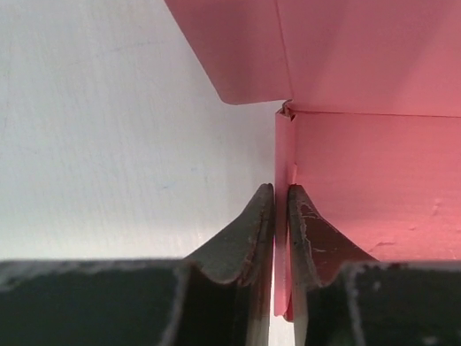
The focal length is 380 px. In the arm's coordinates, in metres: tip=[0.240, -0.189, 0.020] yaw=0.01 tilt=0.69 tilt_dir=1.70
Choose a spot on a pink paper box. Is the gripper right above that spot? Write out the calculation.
Pink paper box: pixel (453, 49)
Where the gripper would land: (284, 184)
Error right in the picture ≈ 0.053 m
Error up in the picture ≈ 0.052 m
Picture right, in the arm's axes = (cos(yaw), sin(yaw)) = (cos(0.01), sin(0.01)) = (1.000, 0.010)
Picture up, in the arm's axes = (-sin(yaw), cos(yaw)) = (-0.010, 1.000)
Move = error right × picture right + error up × picture up = 0.053 × (1.000, 0.010) + 0.052 × (-0.010, 1.000) = (0.052, 0.053) m
Goal = tip + move = (0.240, -0.189) + (0.052, 0.053) = (0.292, -0.136) m
Distance to move = √(0.052² + 0.053²) = 0.074 m
Lined up (within 0.02 m)? 0.074 ≥ 0.02, so no
